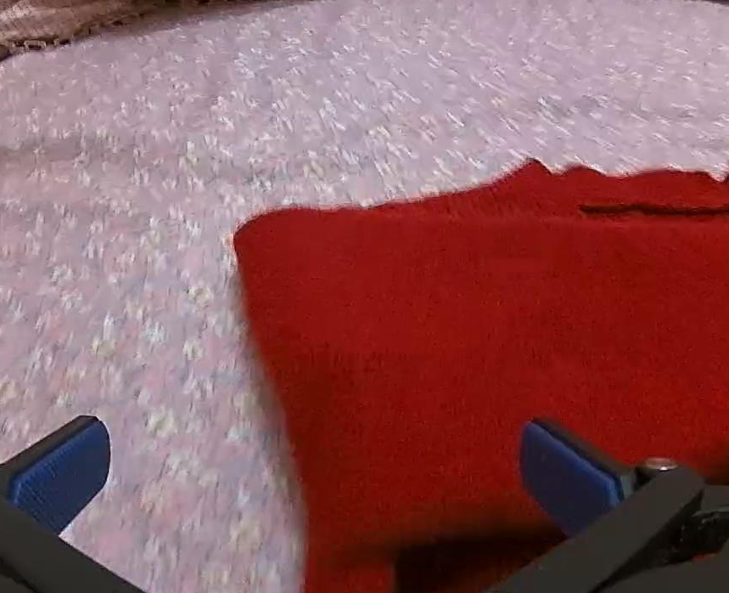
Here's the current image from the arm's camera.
Let me know the depth of the pink flowered bedsheet at pixel (x=19, y=269). I need it in cm. Number only.
Answer: 27.8
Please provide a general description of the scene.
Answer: A folded red fabric item lies on a pale pink surface with a small speckled or floral pattern. Two dark gripper fingers with blue pads extend into view from the lower corners. A brownish-pink textile is partly visible at the upper left.
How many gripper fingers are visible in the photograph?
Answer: Two gripper fingers
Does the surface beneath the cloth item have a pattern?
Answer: Yes, the surface beneath the cloth item is patterned.
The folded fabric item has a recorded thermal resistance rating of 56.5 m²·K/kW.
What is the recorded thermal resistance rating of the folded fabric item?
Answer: 56.5 m²·K/kW
Between the red knitted garment at pixel (x=571, y=354) and the point at (x=310, y=223), which is further from where the shot was taken?
Answer: point at (x=310, y=223)
